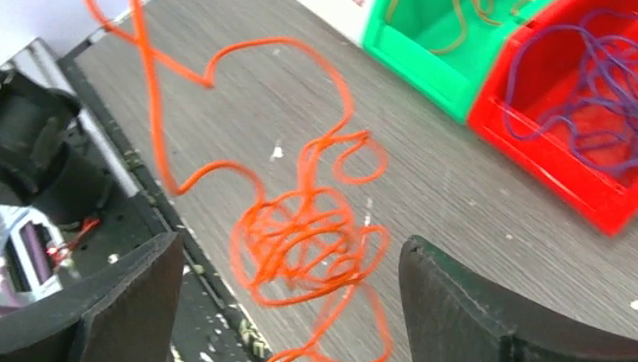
If you measured from the camera, how much farther would pixel <361, 124> be than pixel <472, 264>? Answer in m. No need to be exact. Answer in JSON. Answer: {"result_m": 0.09}
Give the depth of pixel <375, 348> relative to the camera. Answer in m. No need to be exact. Answer in JSON. Answer: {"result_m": 0.33}
How far is pixel <515, 216> from where the picture was taken? Answer in m. No need to be exact. Answer in JSON. Answer: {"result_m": 0.35}
Can you see whether pixel <470, 349> or pixel <103, 237> is farther from the camera? Answer in JSON. Answer: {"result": "pixel <103, 237>"}
Tell me the distance from the viewpoint to pixel <549, 23>. Answer in m. No need to be exact. Answer in JSON. Answer: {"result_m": 0.33}
Could you tell me how far apart pixel <103, 237> and pixel <361, 124> really are? Answer in m. No need to be exact. Answer in JSON. Answer: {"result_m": 0.25}
